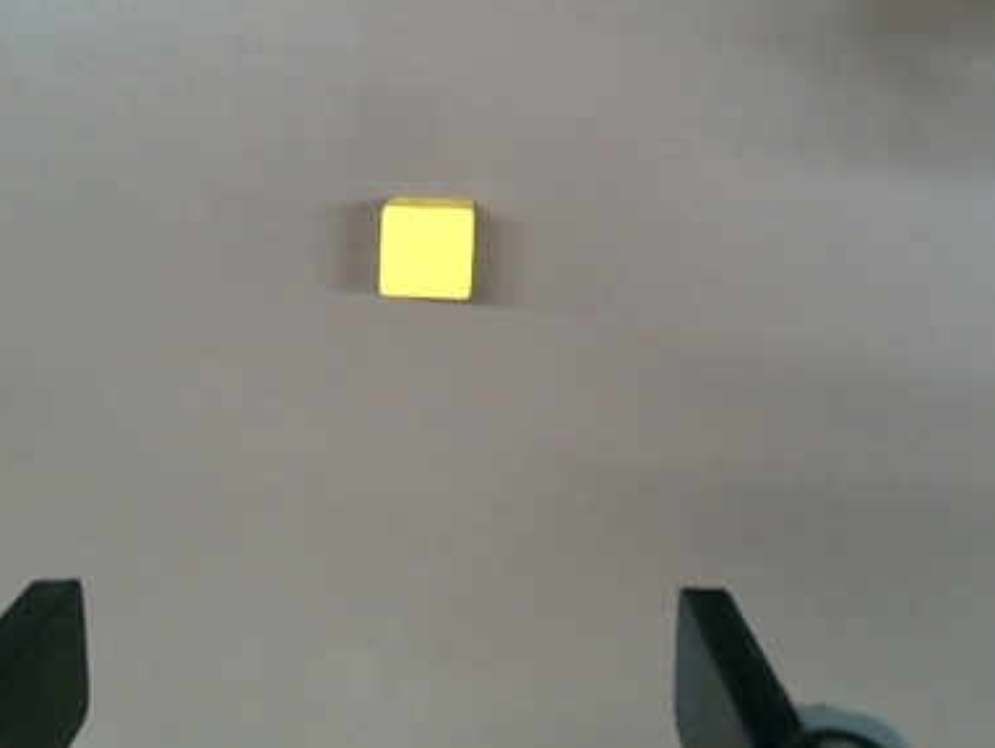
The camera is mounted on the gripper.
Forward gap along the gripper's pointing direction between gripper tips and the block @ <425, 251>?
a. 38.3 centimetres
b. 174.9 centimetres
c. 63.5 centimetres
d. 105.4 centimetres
a. 38.3 centimetres
